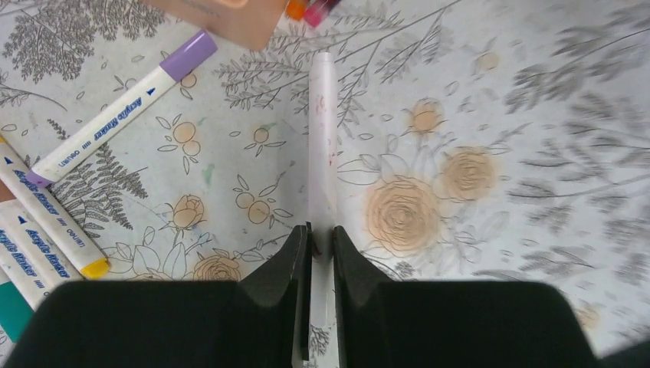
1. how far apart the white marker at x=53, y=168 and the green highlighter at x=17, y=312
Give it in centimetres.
7.7 centimetres
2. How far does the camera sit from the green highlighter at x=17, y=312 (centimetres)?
17.1 centimetres
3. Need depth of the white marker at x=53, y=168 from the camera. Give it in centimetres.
17.2 centimetres
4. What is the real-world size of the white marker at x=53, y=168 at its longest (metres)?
0.121 metres
